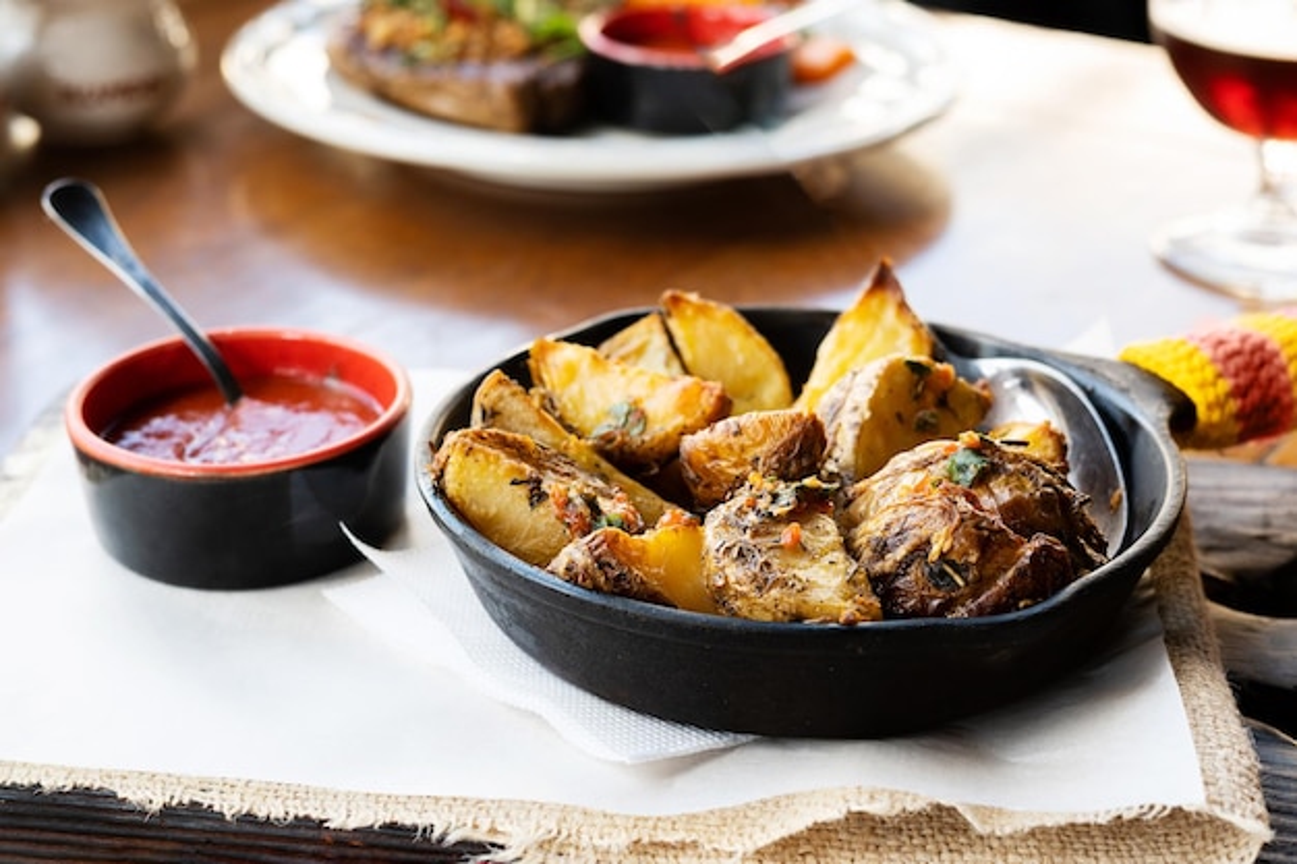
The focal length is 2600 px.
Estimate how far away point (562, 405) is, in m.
0.64
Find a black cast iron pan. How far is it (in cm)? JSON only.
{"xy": [827, 655], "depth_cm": 54.0}
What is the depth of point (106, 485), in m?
0.65
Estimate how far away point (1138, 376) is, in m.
0.68
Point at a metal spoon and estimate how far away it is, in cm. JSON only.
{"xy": [127, 266], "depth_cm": 72.7}
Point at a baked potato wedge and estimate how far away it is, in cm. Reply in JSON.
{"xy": [525, 492], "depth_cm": 58.2}
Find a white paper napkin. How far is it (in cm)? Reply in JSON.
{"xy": [498, 657], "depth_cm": 60.2}
